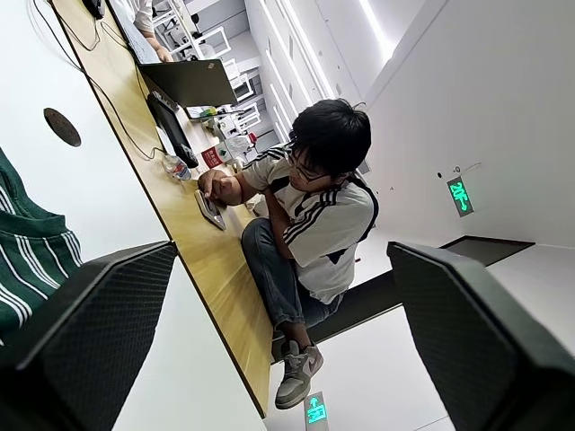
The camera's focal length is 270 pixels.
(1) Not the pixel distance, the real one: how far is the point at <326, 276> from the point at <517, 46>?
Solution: 181.7 cm.
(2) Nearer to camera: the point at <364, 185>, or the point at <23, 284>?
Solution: The point at <23, 284>.
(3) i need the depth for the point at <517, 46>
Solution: 155.9 cm.
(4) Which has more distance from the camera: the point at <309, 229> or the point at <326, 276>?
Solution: The point at <326, 276>.
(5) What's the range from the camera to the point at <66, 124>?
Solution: 33.4 cm.
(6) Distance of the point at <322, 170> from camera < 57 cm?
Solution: Nope.
